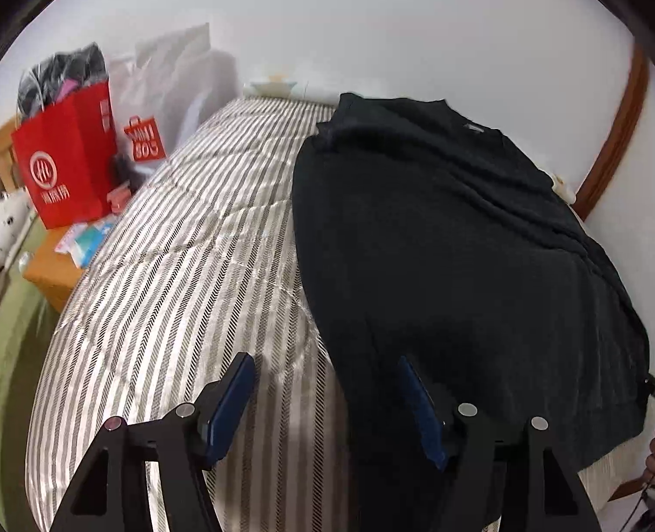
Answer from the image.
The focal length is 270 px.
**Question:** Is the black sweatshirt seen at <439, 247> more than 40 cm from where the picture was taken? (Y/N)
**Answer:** N.

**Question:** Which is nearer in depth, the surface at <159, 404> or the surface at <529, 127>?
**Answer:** Of the surface at <529, 127> and the surface at <159, 404>, the one nearer the lens is the surface at <159, 404>.

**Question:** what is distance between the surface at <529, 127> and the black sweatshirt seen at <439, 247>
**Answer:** Straight-line distance, the surface at <529, 127> to the black sweatshirt seen at <439, 247>: 56.5 cm.

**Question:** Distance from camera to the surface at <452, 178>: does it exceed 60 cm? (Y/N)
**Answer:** N.

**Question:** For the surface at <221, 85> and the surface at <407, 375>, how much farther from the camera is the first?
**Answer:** How much farther the surface at <221, 85> is than the surface at <407, 375> from the camera: 29.3 cm.

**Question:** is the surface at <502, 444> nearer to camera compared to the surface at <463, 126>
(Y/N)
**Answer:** Y.

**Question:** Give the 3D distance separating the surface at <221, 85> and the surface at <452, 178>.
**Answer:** The real-world distance between the surface at <221, 85> and the surface at <452, 178> is approximately 43.8 cm.

